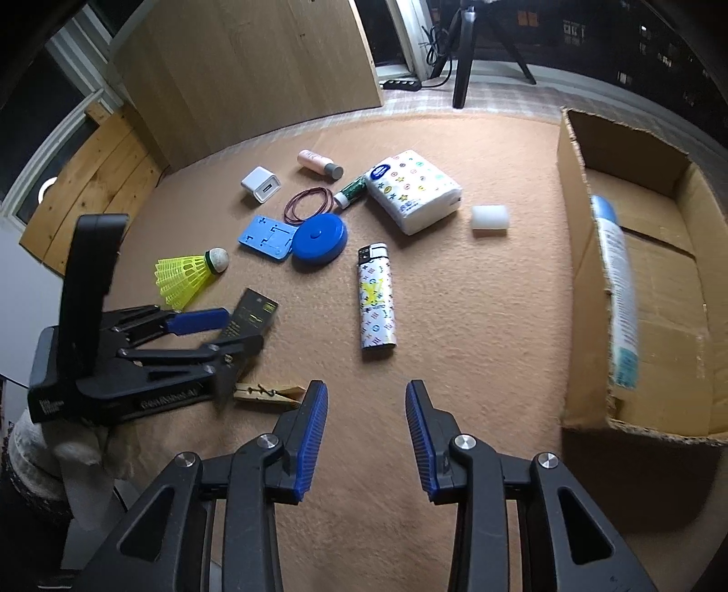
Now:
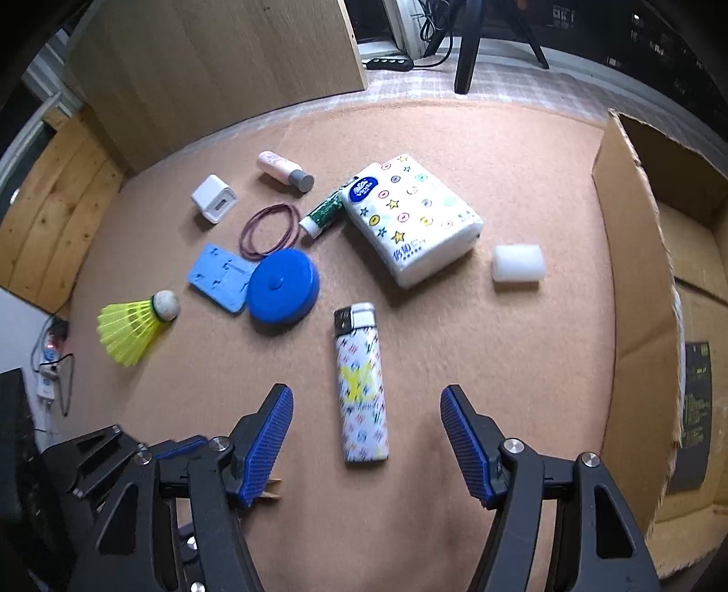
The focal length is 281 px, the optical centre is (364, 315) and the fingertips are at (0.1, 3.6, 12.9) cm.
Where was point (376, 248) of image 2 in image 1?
[388, 211]
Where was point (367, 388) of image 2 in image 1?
[380, 294]
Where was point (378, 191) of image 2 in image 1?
[390, 172]
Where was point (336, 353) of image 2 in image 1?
[359, 275]
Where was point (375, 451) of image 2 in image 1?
[385, 338]
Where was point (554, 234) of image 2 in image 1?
[520, 201]
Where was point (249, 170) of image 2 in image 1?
[289, 165]
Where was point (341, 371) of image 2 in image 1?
[362, 285]
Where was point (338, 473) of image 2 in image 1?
[355, 365]
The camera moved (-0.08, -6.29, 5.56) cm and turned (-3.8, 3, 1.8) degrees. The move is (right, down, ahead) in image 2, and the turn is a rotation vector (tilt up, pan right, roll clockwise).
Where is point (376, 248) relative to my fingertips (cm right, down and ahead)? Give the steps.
Match in image 1: (388, 211)
Lens distortion: too large to triangulate
Estimated depth: about 15.6 cm
Right of the camera = (x - centre x) * depth / focal length = (376 - 364) * 15.6 / 281 = 0.7 cm
Down from the camera = (y - centre y) * depth / focal length = (248 - 315) * 15.6 / 281 = -3.7 cm
From the fingertips = (right, down, depth) - fingertips = (0.7, -3.7, 15.6) - (0.1, 3.6, 12.9) = (0.6, -7.3, 2.7) cm
Between the fingers? no
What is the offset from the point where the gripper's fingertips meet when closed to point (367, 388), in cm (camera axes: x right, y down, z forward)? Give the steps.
Match in image 1: (380, 294)
Lens distortion: small
Corrected for the turn = (380, 294) rotated by (3.8, -3, -1.8) degrees = (364, 275)
Disparity in y = 275 - 388 = -113 px
Pixels from centre = 275 - 315 = -40 px
Depth = (focal length * move down - pixels from centre * move ahead) / disparity = (281 * (-6.29) - (-40) * 5.56) / (-113) = (-1767.49 - (-222.4)) / (-113) = -1545.09 / (-113) = 13.7 cm
Right of the camera = (x - centre x) * depth / focal length = (367 - 364) * 13.7 / 281 = 0.1 cm
Down from the camera = (y - centre y) * depth / focal length = (388 - 315) * 13.7 / 281 = 3.6 cm
From the fingertips = (right, down, depth) - fingertips = (0.1, 3.6, 13.7) - (0.1, 3.6, 12.9) = (0.0, 0.0, 0.8) cm
Between the fingers? maybe
